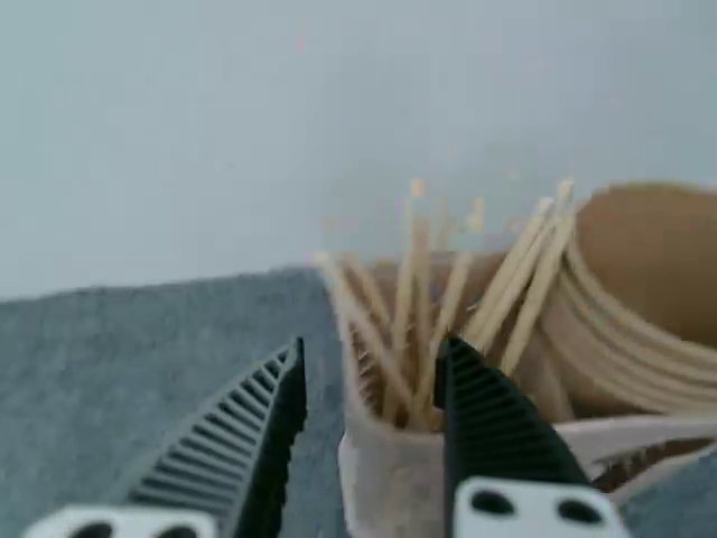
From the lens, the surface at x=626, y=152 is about 41.0 cm away.
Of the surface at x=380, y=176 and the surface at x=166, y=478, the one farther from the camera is the surface at x=380, y=176.
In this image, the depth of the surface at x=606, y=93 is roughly 36.4 cm.
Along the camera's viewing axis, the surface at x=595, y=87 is 35.9 cm out.
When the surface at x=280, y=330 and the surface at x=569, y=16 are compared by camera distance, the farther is the surface at x=280, y=330.
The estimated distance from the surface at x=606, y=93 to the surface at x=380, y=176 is 17.2 cm.
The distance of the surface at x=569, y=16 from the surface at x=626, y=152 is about 14.0 cm.
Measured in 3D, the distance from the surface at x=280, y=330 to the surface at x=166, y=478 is 31.6 cm.
